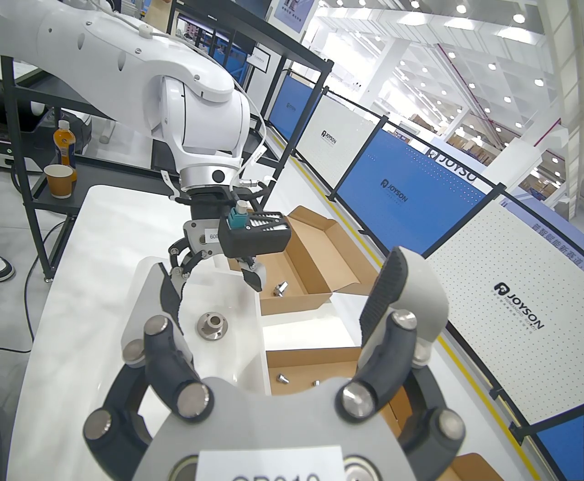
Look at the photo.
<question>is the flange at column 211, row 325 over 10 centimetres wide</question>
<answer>No</answer>
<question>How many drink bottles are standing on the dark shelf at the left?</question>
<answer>There is one bottle on the shelf.</answer>
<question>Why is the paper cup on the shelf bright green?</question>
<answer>The cup on the shelf isn't green; it's an orange-brown colour.</answer>
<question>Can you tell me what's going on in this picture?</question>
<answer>A gripper's fingers reach over a white table holding a white tray and cardboard boxes with metal parts, while a white robot arm works opposite in a large, bright industrial hall.</answer>
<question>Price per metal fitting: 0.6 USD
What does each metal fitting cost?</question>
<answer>Each metal fitting costs 0.6 USD.</answer>
